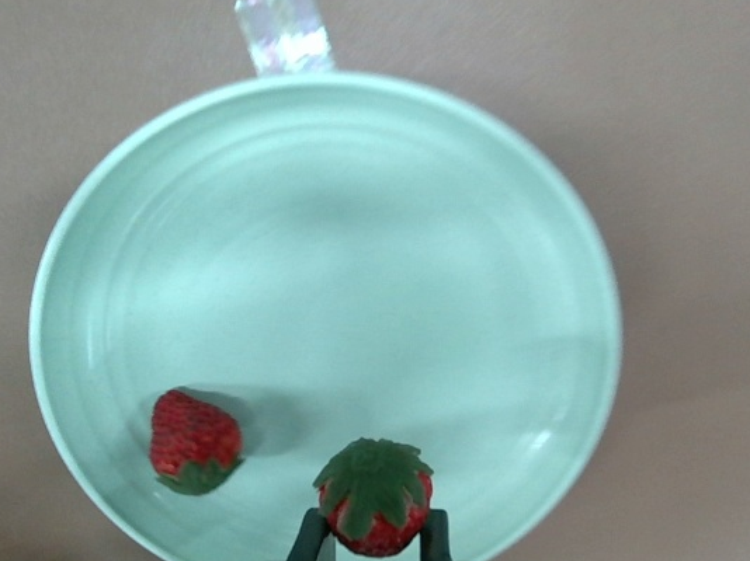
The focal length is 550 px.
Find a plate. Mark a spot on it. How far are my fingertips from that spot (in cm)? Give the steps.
Where the fingertips would meet: at (374, 541), depth ~ 16.4 cm
Plate: at (378, 246), depth ~ 19.2 cm
Forward = object depth - fingertip depth = 19.2 - 16.4 = 2.8 cm
Right of the fingertips ~ 0.0 cm
Down from the fingertips ~ -9.4 cm
Distance = sqrt(forward**2 + right**2 + down**2) = sqrt(2.8**2 + 0.0**2 + (-9.4)**2) = 9.8 cm
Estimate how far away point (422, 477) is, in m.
0.153
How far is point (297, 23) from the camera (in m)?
0.170
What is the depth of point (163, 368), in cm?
19.7
